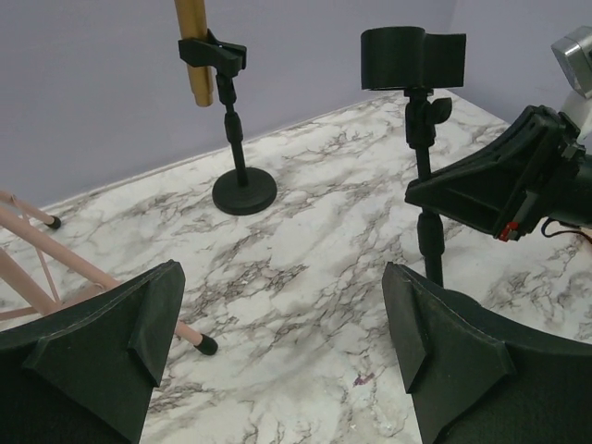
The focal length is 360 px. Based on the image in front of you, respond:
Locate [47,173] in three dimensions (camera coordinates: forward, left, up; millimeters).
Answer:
(593, 416, 88)

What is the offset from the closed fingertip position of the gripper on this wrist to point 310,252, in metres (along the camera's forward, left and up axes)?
(0.386, -0.023, -0.019)

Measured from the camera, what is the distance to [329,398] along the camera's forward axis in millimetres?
395

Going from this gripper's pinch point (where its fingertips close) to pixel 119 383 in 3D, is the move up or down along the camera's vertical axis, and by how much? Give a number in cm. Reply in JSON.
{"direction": "down", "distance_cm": 2.3}

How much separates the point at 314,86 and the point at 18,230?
591mm

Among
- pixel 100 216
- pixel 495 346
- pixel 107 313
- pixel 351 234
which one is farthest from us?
pixel 100 216

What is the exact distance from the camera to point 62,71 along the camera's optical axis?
515mm

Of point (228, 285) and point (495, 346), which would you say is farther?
point (228, 285)

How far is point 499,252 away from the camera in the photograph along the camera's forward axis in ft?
1.72

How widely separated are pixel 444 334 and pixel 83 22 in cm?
60.5

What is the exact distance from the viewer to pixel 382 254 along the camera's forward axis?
1.730 ft

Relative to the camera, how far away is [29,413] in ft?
0.21

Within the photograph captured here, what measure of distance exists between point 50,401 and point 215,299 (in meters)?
0.42

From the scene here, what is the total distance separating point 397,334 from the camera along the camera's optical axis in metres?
0.13

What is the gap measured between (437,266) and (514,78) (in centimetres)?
60.2

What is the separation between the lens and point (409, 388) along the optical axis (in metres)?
0.12

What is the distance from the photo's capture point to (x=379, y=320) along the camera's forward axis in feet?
1.50

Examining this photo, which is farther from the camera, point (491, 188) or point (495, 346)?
point (491, 188)

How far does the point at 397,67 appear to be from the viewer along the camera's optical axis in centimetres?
25.0

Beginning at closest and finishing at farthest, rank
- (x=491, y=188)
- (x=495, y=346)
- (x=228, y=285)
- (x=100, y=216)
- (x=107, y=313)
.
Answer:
(x=495, y=346) < (x=107, y=313) < (x=491, y=188) < (x=228, y=285) < (x=100, y=216)

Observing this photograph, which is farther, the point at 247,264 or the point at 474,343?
the point at 247,264

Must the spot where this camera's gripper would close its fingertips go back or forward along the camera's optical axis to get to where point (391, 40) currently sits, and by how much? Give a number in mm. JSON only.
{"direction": "forward", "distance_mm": 96}

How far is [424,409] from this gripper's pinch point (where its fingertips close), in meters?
0.07

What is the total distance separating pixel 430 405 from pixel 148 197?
61.3cm

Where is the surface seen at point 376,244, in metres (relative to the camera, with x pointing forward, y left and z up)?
(0.541, -0.115, -0.027)

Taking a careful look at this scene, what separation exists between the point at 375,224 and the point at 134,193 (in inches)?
16.39

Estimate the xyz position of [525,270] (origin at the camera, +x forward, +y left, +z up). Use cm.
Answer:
(50.2, -31.7, -6.1)
